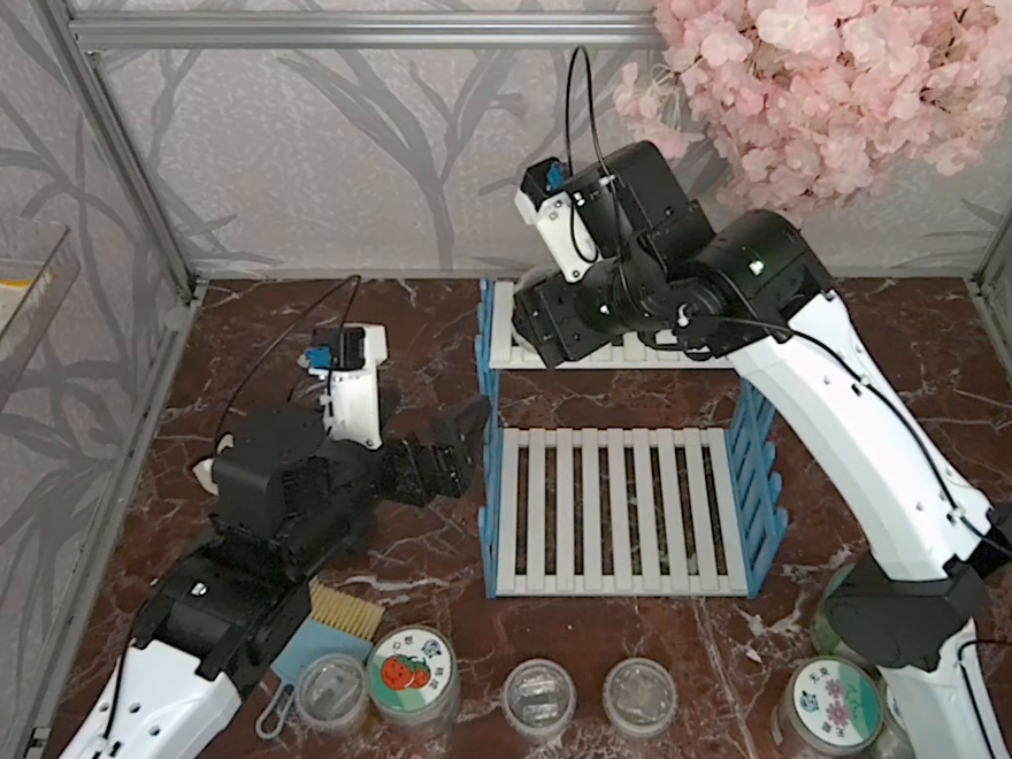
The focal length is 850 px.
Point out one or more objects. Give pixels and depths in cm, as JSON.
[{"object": "small clear container", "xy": [331, 692], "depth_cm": 80.0}]
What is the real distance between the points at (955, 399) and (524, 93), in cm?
67.4
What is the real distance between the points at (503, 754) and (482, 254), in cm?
68.2
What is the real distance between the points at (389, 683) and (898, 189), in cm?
91.1
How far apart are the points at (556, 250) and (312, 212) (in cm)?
64.9
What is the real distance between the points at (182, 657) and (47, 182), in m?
0.696
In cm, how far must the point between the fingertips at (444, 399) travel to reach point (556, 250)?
16.9
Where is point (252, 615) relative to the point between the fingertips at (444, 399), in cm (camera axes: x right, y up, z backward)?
-8.9, -11.8, 21.1
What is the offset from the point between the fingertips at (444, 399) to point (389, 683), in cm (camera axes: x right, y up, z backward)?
-5.8, -26.4, -5.7
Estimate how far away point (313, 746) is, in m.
0.829
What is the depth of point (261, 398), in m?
1.098
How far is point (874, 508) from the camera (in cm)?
51.5
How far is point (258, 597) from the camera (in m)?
0.520
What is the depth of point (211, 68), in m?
1.017
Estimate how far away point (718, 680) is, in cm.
86.8
